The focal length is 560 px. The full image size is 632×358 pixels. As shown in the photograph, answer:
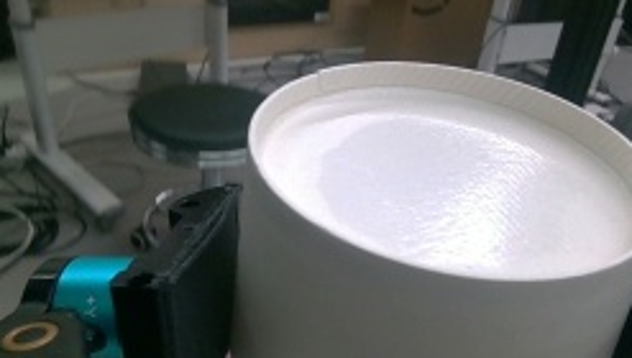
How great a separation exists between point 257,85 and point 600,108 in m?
1.471

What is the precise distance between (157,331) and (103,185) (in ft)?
5.626

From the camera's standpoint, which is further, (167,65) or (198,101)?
(167,65)

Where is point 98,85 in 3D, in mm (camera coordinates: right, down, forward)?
(-858, -367, 2307)

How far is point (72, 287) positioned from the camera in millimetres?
82

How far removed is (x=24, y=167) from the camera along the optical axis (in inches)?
67.98

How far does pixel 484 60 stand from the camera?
2192 mm

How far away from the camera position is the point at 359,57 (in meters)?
2.816

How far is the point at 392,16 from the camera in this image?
2506mm

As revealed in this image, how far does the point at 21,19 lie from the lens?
57.70 inches

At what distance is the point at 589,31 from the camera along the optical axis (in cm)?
124.0

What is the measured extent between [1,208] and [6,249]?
15.0cm

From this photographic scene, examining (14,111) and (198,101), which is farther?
(14,111)

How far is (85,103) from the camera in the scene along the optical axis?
84.40 inches

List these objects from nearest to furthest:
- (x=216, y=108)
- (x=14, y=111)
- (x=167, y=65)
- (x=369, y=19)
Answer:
(x=216, y=108), (x=14, y=111), (x=167, y=65), (x=369, y=19)

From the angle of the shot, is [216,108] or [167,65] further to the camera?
[167,65]

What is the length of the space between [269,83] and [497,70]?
37.73 inches

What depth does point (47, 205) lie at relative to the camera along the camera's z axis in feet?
5.141

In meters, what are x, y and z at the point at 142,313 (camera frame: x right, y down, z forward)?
(-0.023, 0.018, 0.074)

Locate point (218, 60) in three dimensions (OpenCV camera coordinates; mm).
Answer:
(-308, -380, 1852)

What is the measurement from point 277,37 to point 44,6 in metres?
1.300

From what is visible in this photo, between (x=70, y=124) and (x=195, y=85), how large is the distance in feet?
3.119

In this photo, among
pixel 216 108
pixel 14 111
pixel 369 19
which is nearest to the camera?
pixel 216 108
